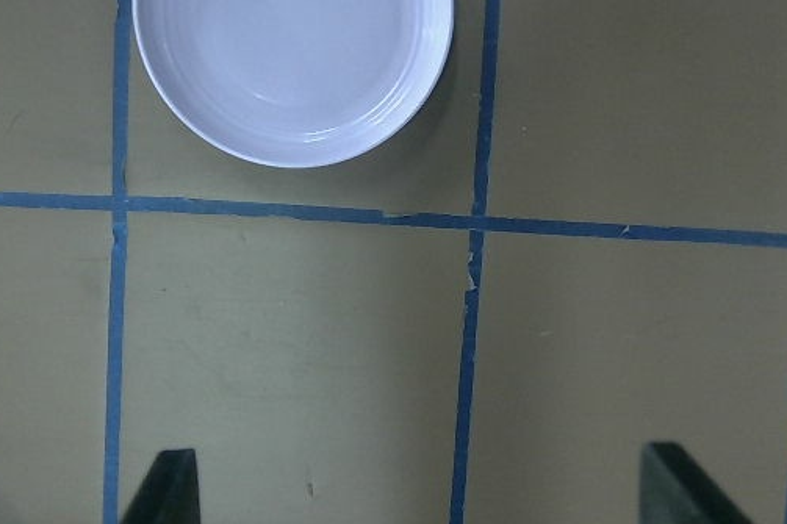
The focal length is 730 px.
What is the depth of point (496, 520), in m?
0.517
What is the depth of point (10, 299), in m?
0.497
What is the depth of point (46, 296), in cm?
49.7
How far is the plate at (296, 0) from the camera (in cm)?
46.2
